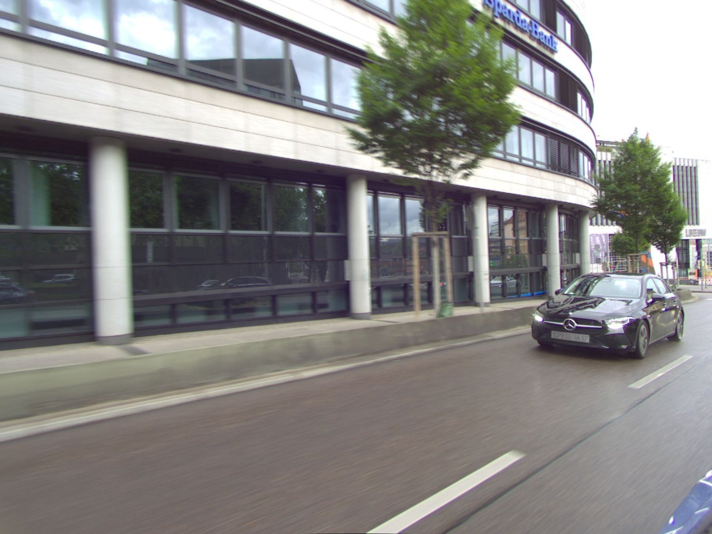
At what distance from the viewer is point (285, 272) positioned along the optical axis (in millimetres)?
13724

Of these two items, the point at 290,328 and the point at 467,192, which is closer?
the point at 290,328

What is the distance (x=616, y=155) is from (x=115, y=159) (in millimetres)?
20238

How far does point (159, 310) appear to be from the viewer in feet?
37.5

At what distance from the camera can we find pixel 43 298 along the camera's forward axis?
9.60 metres

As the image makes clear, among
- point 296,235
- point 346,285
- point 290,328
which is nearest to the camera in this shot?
point 290,328

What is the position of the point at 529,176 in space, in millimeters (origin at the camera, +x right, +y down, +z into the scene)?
(8425, -4203, 21344)

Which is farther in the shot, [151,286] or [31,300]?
[151,286]

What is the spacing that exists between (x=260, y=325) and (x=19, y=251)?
19.0ft

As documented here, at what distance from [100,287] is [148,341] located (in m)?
1.52

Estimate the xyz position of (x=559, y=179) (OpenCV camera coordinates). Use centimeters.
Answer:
(1089, -452, 2355)

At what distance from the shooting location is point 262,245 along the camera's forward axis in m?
13.2

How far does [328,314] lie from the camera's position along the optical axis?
578 inches

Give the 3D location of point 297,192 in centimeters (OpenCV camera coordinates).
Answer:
(-200, -245, 1497)

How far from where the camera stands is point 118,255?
32.1ft

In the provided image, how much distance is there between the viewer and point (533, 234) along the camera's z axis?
956 inches

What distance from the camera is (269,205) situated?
1607 centimetres

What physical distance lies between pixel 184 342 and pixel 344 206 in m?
7.44

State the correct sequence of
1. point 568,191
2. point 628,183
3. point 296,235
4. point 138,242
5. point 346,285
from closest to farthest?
point 138,242, point 296,235, point 346,285, point 628,183, point 568,191

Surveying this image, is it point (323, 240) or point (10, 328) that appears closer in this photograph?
point (10, 328)

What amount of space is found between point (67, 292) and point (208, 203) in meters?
4.36

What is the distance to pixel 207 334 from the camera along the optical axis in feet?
36.5

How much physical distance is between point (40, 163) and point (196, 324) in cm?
587
